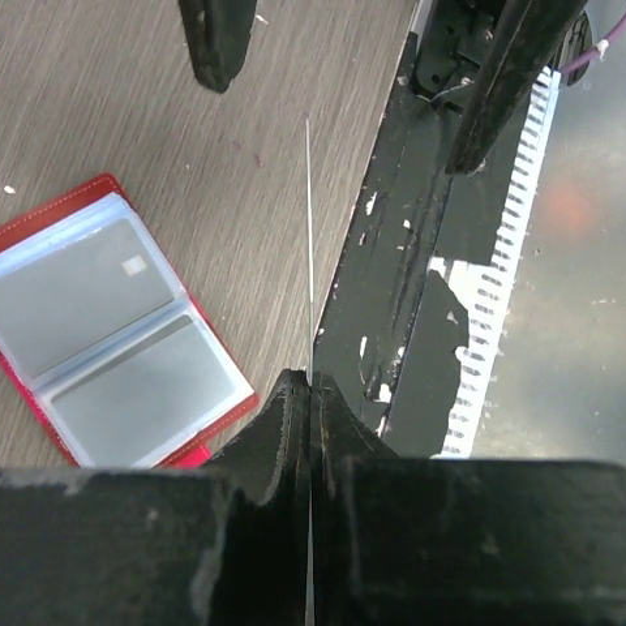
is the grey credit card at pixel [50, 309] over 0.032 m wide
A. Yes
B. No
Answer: A
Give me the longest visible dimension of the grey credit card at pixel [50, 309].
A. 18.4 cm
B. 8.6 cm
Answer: B
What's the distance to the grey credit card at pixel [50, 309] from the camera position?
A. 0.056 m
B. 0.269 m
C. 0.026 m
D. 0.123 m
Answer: B
